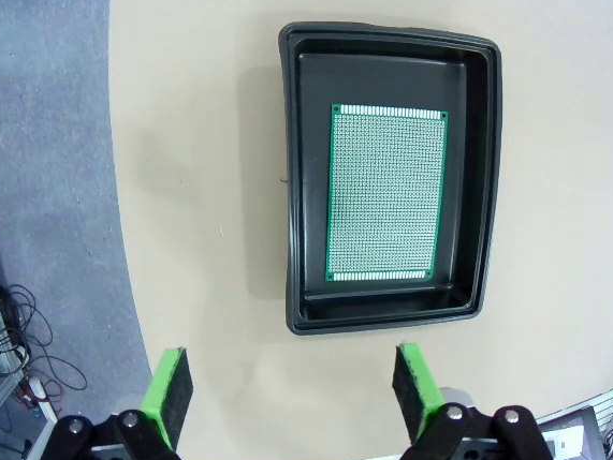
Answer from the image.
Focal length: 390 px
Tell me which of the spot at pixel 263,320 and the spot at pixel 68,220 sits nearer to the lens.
the spot at pixel 263,320

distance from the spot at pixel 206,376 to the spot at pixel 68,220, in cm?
roughly 104.2 centimeters

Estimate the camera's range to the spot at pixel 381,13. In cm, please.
roughly 22.0 centimeters

